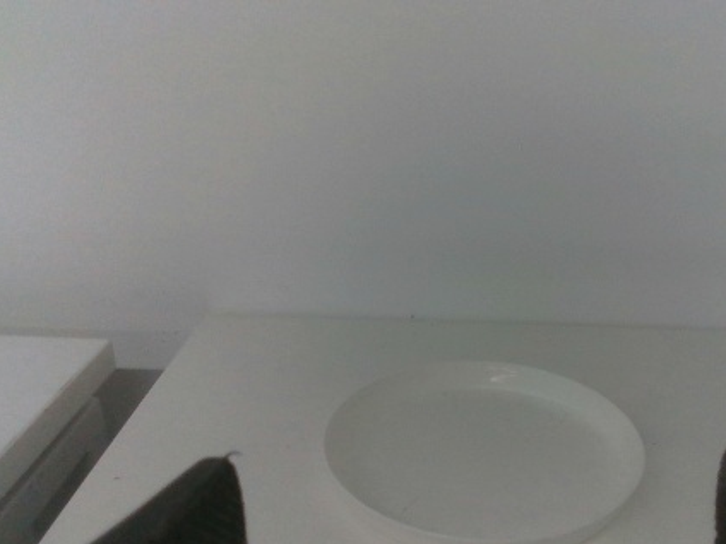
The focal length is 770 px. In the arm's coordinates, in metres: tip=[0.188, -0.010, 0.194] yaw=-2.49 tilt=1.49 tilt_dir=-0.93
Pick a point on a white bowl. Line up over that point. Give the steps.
White bowl: at (483, 454)
Where the gripper would land: below the picture
Offset right in the picture: about 0.029 m
Offset up in the picture: about 0.301 m
Picture right, in the arm's axes = (cos(yaw), sin(yaw)) = (cos(-2.49), sin(-2.49)) = (-0.795, -0.606)
Picture up, in the arm's axes = (-sin(yaw), cos(yaw)) = (0.606, -0.795)
Move = offset right * picture right + offset up * picture up = 0.029 * (-0.795, -0.606) + 0.301 * (0.606, -0.795) = (0.159, -0.257) m
New position = tip + move = (0.188, -0.010) + (0.159, -0.257) = (0.347, -0.267) m
Length of the move = sqrt(0.159^2 + (-0.257)^2) = 0.302 m
Lined up before the move (within 0.02 m)? 0.302 >= 0.02, so no
